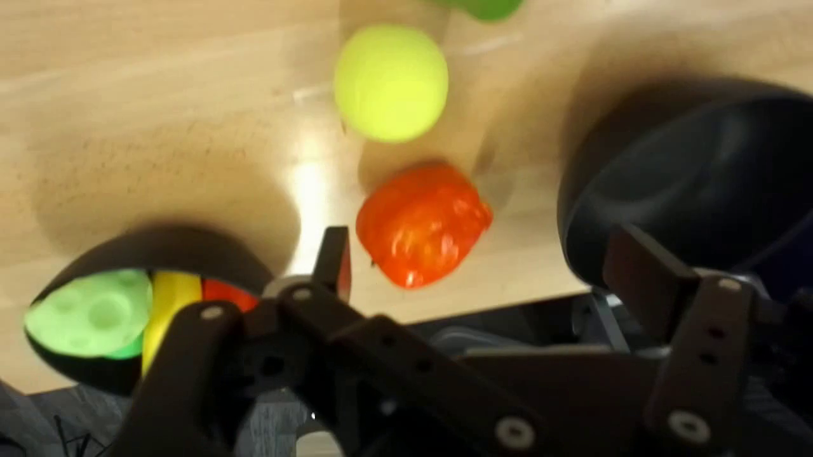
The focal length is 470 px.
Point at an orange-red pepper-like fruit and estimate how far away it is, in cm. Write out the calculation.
Position in the image: (424, 218)
Endpoints: (373, 260), (473, 186)
Span in the image = √((473 − 373)² + (260 − 186)²) = 124 px
True span ≈ 7.8 cm
Distance from the camera = focal length × true span / span in the image = 470 × 7.8 / 124 = 29.6 cm
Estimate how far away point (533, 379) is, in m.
0.088
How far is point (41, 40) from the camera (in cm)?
23.9
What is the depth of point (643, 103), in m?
0.271
